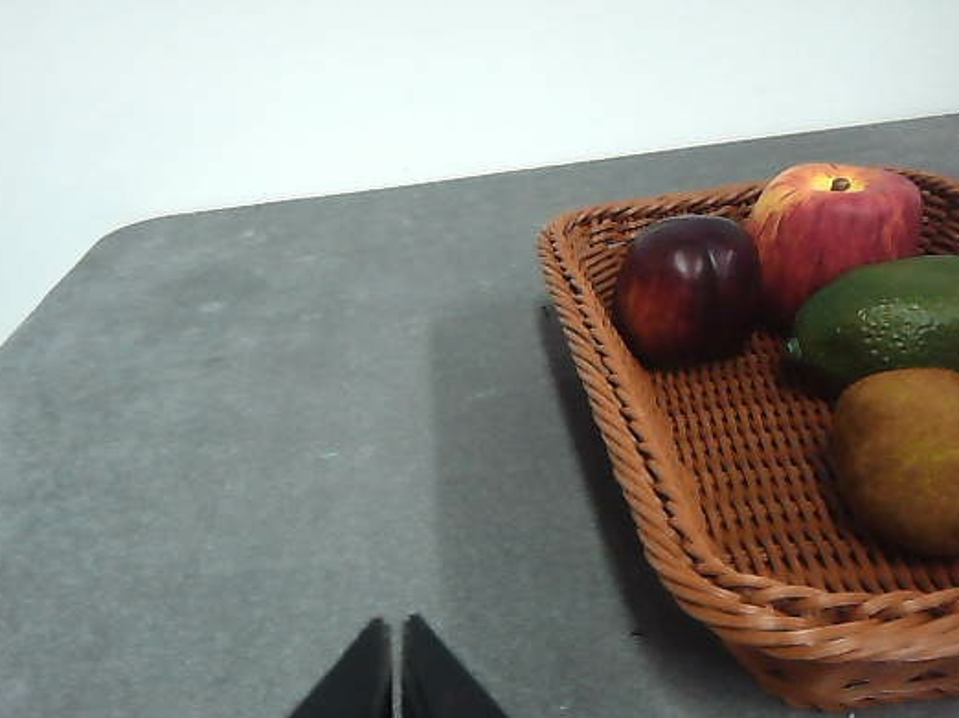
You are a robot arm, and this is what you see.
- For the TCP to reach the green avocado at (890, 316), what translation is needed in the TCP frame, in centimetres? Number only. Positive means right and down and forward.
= [+17.9, -0.7, +19.8]
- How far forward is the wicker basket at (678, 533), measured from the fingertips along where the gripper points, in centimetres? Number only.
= 8.8
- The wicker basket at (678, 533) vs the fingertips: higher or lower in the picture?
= higher
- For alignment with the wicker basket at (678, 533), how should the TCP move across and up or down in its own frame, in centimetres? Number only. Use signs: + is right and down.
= [+7.1, +2.6]
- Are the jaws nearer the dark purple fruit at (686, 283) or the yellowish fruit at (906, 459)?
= yellowish fruit
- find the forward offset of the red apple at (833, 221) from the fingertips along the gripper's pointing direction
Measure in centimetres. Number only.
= 24.7
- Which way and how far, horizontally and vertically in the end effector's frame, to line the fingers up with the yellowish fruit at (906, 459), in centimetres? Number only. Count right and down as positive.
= [+14.9, +2.1]
